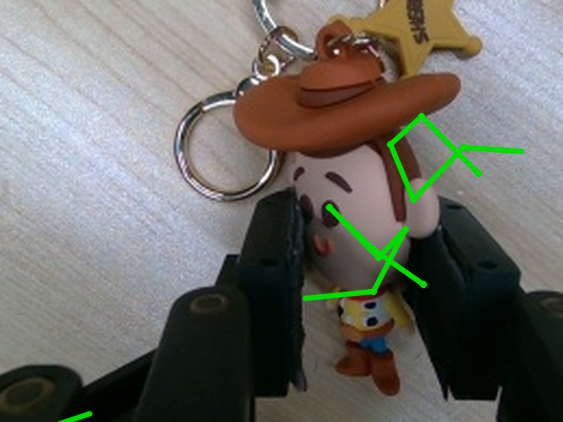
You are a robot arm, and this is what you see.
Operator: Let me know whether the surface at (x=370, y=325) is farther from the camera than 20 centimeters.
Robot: no
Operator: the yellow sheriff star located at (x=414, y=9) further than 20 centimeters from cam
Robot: no
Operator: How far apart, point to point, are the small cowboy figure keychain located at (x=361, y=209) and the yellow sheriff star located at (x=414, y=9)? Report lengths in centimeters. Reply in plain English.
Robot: My estimate is 4.9 centimeters.
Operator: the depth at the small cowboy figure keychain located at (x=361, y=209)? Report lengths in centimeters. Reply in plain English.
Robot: The camera is 7.7 centimeters from the small cowboy figure keychain located at (x=361, y=209).
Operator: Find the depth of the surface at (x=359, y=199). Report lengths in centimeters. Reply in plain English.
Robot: Its depth is about 7.7 centimeters.
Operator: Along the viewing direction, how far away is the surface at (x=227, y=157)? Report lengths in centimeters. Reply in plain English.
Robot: Approximately 10.8 centimeters.
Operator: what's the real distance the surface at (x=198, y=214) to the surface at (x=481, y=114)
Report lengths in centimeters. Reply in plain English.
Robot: Somewhere around 6.8 centimeters.
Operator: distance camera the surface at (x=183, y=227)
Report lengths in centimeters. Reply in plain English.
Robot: Estimated at 11.1 centimeters.
